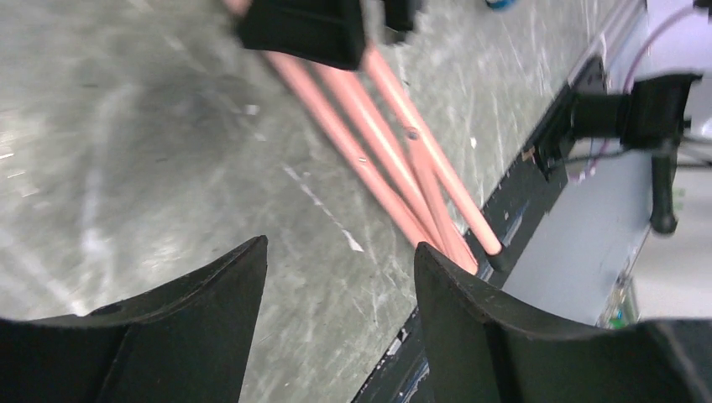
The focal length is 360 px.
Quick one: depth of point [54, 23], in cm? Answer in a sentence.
The distance between the lens and point [54, 23] is 17.6 centimetres.
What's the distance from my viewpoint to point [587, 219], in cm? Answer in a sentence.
Relative to the camera, point [587, 219] sits at a depth of 60.7 centimetres.
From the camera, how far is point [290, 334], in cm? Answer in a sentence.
Relative to the camera, point [290, 334] sits at a depth of 29.1 centimetres.
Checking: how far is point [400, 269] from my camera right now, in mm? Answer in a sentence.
Point [400, 269] is at a depth of 355 millimetres.
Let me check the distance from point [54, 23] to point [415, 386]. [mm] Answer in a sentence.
Point [54, 23] and point [415, 386] sit about 420 millimetres from each other.
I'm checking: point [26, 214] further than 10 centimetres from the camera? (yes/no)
Yes
